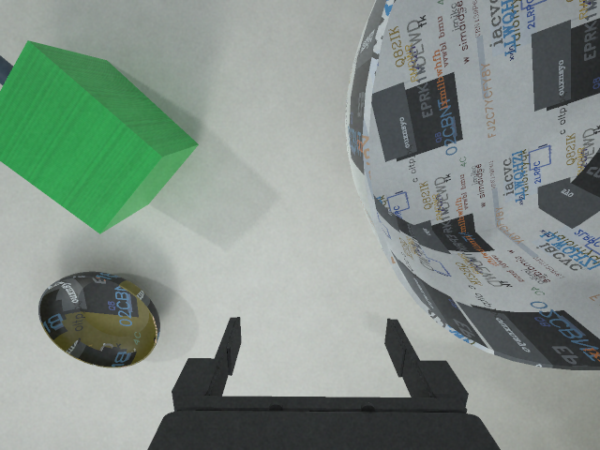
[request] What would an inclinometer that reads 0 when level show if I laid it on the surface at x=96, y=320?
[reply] About 0°
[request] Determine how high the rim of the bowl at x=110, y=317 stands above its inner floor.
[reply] About 2.1 cm
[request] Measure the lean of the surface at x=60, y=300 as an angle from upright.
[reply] About 47°
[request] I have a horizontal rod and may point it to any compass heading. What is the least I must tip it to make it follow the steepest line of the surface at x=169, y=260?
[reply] About 0°
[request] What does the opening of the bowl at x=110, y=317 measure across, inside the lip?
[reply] About 9.8 cm
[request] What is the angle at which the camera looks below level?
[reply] About 68°
